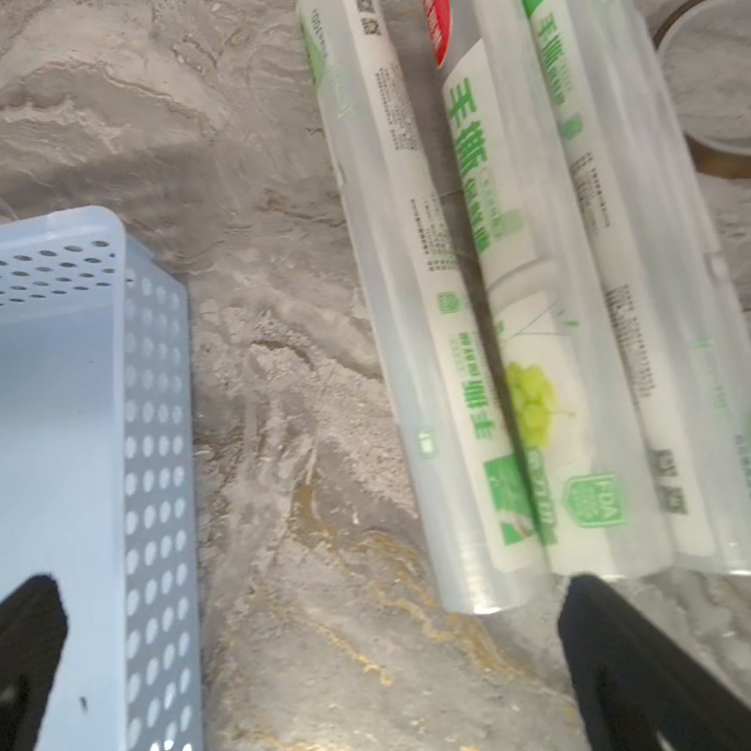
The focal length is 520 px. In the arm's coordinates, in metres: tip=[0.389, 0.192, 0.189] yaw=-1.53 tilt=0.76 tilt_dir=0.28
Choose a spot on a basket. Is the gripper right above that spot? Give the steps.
Basket: pixel (44, 312)
Where the gripper would land: (398, 518)
Offset right in the image ≈ -0.218 m
Offset up in the image ≈ 0.109 m
Image right, in the arm's axes = (cos(yaw), sin(yaw)) = (cos(-1.53), sin(-1.53)) = (0.041, -0.999)
Image up, in the arm's axes = (-sin(yaw), cos(yaw)) = (0.999, 0.041)
Move = offset right × image right + offset up × image up = -0.218 × (0.041, -0.999) + 0.109 × (0.999, 0.041) = (0.100, 0.222) m
Target = tip + move = (0.389, 0.192) + (0.100, 0.222) = (0.489, 0.414) m
Length of the move = √(0.100² + 0.222²) = 0.243 m
Lined up (within 0.02 m)? 0.243 ≥ 0.02, so no
